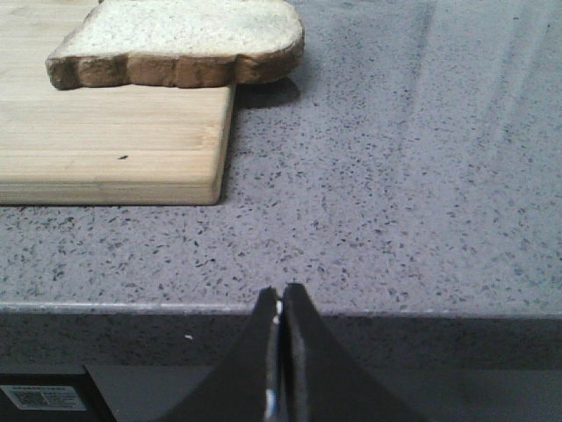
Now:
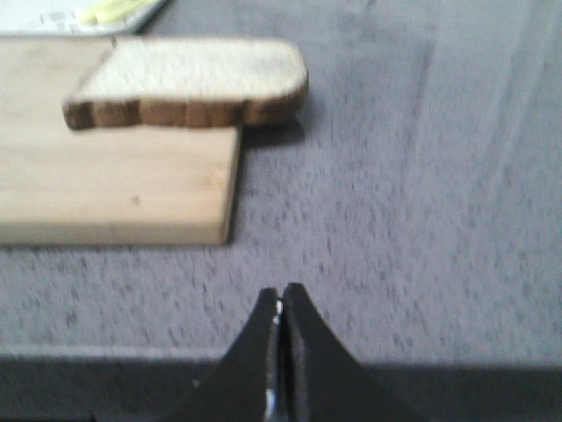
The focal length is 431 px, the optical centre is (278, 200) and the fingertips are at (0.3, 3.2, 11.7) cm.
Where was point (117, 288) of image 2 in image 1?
[105, 245]
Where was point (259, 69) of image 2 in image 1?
[252, 26]
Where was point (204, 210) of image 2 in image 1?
[195, 169]
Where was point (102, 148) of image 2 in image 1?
[88, 106]
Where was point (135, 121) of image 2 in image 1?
[123, 80]
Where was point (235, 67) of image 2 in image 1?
[227, 23]
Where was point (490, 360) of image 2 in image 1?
[486, 311]
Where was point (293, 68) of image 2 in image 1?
[288, 24]
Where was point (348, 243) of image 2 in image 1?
[343, 201]
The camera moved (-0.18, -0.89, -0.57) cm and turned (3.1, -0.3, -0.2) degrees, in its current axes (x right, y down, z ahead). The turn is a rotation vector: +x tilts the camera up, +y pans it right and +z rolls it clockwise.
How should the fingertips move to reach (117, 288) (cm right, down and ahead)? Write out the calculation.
Match in image 1: (105, 245)
Lens distortion: small
With the camera's turn undone = (105, 245) rotated by (-3.1, 0.3, 0.2) degrees = (106, 268)
Parallax in y = 268 - 288 = -20 px
Pixels from centre = 268 - 200 = 68 px
Depth = (focal length * move down - pixels from centre * move ahead) / parallax = (431 * (-0.89) - 68 * (-0.57)) / (-20) = (-383.59 - (-38.76)) / (-20) = -344.83 / (-20) = 17.2 cm
Right of the camera = (x - centre x) * depth / focal length = (117 - 278) * 17.2 / 431 = -6.4 cm
Down from the camera = (y - centre y) * depth / focal length = (288 - 200) * 17.2 / 431 = 3.5 cm
From the fingertips = (right, down, depth) - fingertips = (-6.4, 3.5, 17.2) - (0.3, 3.2, 11.7) = (-6.7, 0.3, 5.5) cm
Between the fingers? no
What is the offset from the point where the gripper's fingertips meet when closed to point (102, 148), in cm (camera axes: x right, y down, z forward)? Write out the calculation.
Match in image 1: (88, 106)
Lens distortion: small
With the camera's turn undone = (88, 106) rotated by (-3.1, 0.3, 0.2) degrees = (93, 130)
Parallax in y = 130 - 148 = -18 px
Pixels from centre = 130 - 200 = -70 px
Depth = (focal length * move down - pixels from centre * move ahead) / parallax = (431 * (-0.89) - (-70) * (-0.57)) / (-18) = (-383.59 - 39.9) / (-18) = -423.49 / (-18) = 23.5 cm
Right of the camera = (x - centre x) * depth / focal length = (102 - 278) * 23.5 / 431 = -9.6 cm
Down from the camera = (y - centre y) * depth / focal length = (148 - 200) * 23.5 / 431 = -2.8 cm
From the fingertips = (right, down, depth) - fingertips = (-9.6, -2.8, 23.5) - (0.3, 3.2, 11.7) = (-9.9, -6.0, 11.8) cm
Between the fingers? no
